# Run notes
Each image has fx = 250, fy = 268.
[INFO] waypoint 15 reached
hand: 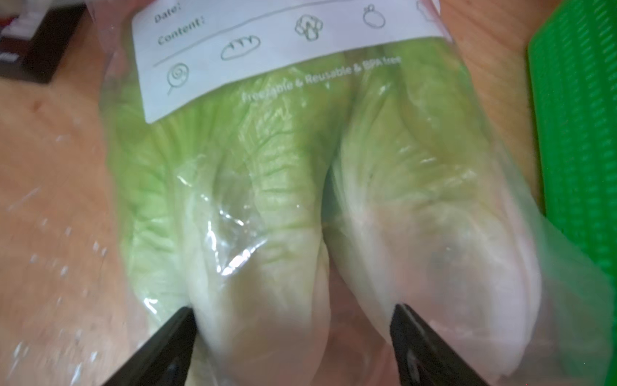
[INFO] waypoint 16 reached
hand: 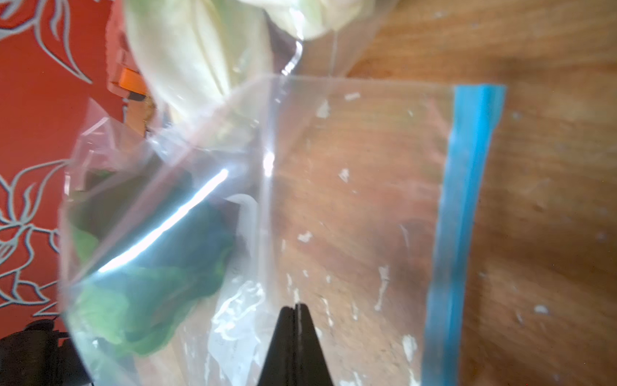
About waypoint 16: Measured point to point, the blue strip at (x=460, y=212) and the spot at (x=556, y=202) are 0.028 meters apart.
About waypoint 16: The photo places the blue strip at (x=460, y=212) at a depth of 0.105 meters.
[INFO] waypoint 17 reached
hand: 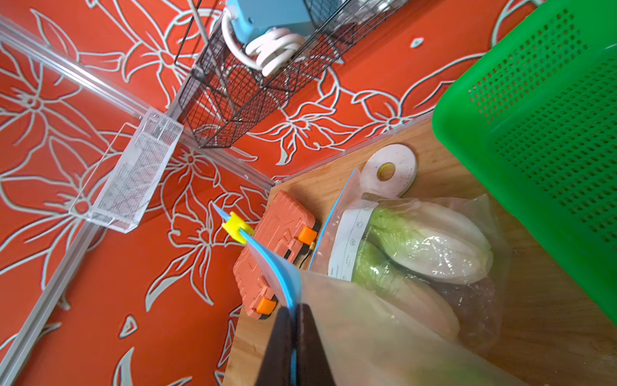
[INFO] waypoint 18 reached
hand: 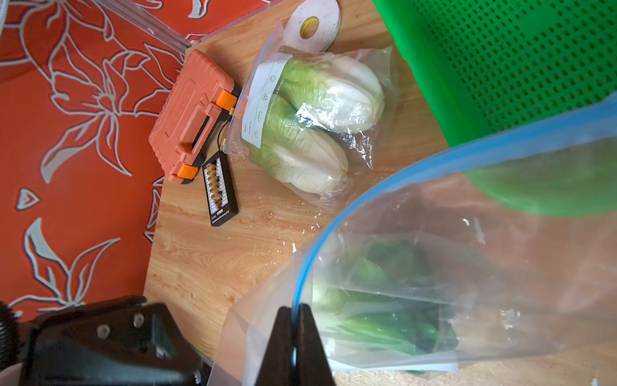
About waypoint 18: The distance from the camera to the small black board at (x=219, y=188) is 0.518 meters.
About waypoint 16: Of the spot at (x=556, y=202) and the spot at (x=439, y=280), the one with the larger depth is the spot at (x=439, y=280).
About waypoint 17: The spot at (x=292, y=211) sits 0.625 meters from the camera.
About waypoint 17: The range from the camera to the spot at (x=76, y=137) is 0.568 meters.
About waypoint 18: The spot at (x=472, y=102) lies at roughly 0.302 meters from the camera.
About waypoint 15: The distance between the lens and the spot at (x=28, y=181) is 0.155 meters.
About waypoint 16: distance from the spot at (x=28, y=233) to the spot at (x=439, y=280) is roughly 0.763 meters
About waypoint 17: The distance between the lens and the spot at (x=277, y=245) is 0.615 meters.
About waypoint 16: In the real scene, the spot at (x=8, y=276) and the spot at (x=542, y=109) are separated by 0.848 meters, point to point.
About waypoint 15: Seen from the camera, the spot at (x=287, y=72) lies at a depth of 0.089 meters.
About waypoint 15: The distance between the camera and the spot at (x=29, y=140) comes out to 0.161 meters.
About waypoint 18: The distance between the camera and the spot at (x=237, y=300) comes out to 0.467 meters.
